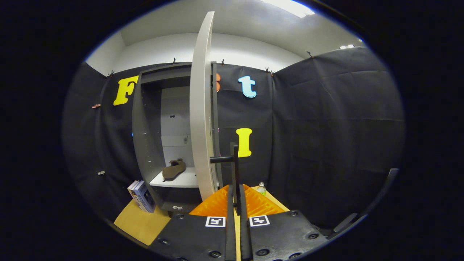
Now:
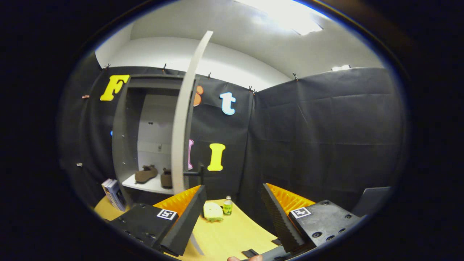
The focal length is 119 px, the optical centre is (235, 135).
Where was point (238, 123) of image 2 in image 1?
[261, 105]
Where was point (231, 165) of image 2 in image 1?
[260, 150]
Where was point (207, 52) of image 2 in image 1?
[215, 40]
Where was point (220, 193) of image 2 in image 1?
[251, 180]
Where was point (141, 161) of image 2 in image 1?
[167, 156]
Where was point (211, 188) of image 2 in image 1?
[243, 175]
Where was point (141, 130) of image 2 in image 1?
[163, 125]
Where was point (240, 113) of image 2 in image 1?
[262, 95]
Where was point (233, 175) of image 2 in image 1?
[263, 160]
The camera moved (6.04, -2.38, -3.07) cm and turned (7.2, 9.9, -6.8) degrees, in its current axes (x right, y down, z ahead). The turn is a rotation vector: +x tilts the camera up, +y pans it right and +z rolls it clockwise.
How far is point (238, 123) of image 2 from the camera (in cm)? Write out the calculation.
In image 1: (261, 105)
Lens distortion: too large to triangulate
Estimated depth ≈ 122.9 cm
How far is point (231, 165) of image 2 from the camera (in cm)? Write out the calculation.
In image 1: (260, 150)
Lens distortion: too large to triangulate
Estimated depth ≈ 120.7 cm
